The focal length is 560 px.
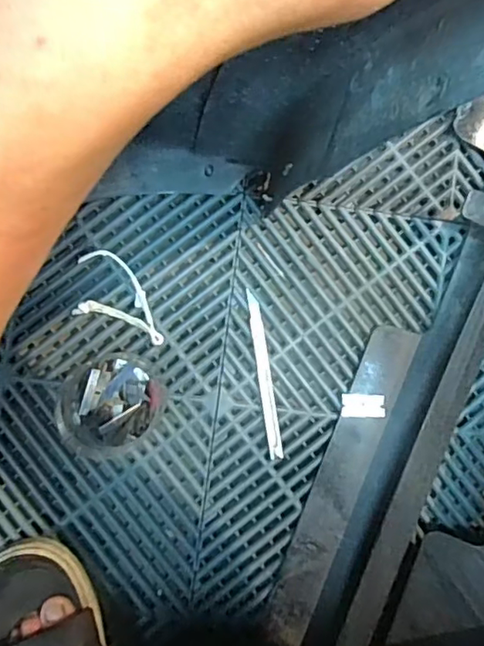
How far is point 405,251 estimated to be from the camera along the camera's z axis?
0.534 metres

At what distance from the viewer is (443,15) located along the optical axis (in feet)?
0.766

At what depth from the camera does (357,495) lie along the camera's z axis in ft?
1.751

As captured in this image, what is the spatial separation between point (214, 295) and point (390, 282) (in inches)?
6.71

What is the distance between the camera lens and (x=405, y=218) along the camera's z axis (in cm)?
53.4

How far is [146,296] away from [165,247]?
0.166 ft

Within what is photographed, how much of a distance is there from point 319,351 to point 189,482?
17.3 cm

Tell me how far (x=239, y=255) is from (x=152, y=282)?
0.283 ft

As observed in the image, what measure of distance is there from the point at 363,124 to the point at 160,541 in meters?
0.421

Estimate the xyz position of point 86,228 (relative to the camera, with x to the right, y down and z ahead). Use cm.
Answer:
(-14.6, -8.8, 52.0)

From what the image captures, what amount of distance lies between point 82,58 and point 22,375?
1.593 ft

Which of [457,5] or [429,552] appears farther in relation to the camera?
[429,552]

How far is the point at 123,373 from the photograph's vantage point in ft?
1.631

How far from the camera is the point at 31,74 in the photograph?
82 millimetres

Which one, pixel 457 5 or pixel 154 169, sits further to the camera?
pixel 154 169

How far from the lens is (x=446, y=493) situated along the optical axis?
0.548 m

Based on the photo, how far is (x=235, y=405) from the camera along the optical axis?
534 millimetres

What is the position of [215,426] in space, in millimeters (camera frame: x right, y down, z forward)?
(-25, 96, 533)

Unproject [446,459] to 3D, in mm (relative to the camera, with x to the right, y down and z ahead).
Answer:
(197, 131, 549)

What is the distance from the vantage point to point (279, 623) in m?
0.535
